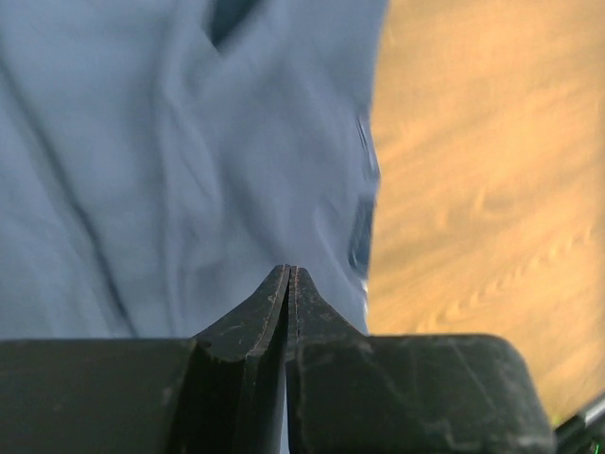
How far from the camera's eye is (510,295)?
291 mm

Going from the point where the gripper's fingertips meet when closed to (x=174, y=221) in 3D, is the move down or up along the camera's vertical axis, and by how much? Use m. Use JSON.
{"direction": "up", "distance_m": 0.021}

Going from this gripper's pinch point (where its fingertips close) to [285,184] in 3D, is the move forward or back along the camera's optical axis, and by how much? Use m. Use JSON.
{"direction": "forward", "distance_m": 0.048}

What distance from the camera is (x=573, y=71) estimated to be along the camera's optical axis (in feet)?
0.869

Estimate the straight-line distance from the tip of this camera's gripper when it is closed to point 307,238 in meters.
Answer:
0.062

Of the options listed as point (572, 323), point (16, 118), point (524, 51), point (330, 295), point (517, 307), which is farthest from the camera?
point (572, 323)

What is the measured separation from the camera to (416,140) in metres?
0.224

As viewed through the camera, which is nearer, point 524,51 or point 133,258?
point 133,258

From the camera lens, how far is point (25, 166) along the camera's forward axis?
0.497 ft

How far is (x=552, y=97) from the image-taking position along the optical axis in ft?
0.860

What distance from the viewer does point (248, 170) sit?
0.618 ft

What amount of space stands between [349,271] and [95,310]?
0.136 metres

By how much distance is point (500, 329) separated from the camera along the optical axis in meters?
0.296

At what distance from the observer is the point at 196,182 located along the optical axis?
0.180 m

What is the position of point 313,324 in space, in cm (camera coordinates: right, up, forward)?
(0.2, -2.1, 8.6)

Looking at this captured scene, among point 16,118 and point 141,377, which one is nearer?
point 141,377

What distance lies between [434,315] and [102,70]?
0.800 feet

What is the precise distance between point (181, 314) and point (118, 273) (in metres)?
0.037

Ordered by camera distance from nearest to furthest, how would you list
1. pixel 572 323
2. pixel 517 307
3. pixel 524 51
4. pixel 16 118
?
pixel 16 118, pixel 524 51, pixel 517 307, pixel 572 323

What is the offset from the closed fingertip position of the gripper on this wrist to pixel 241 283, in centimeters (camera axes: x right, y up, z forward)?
(-2.9, -1.1, 5.2)

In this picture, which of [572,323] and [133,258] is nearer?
[133,258]

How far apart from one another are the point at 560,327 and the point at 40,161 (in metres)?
0.398

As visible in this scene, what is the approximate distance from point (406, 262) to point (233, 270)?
0.113 metres

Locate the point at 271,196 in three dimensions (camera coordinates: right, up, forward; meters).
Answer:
(-0.018, 0.019, 0.196)

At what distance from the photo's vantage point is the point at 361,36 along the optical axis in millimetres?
196

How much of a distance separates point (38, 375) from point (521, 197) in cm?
30.4

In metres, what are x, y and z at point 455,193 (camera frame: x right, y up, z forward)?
(0.100, 0.026, 0.245)
